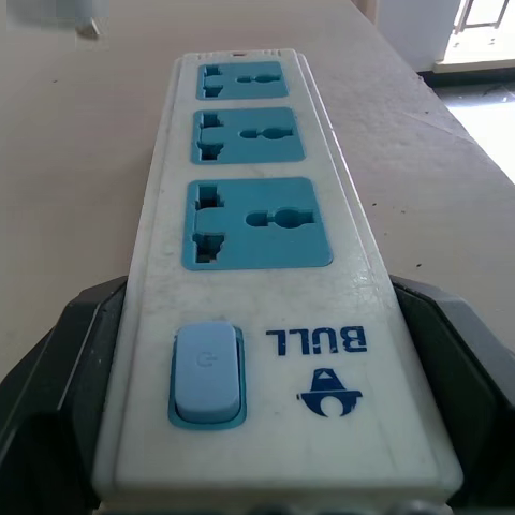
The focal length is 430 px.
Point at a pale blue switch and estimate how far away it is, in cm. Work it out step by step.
Location: (208, 369)
Edges: (207, 322), (207, 423)
Size in pixels = 423 - 322 = 101 px
Actual size ≈ 1.8 cm
Distance from the camera = focal length * actual size / size in pixels = 430 * 1.8 / 101 = 7.7 cm
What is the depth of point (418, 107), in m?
0.196
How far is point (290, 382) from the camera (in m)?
0.073
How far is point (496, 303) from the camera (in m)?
0.115
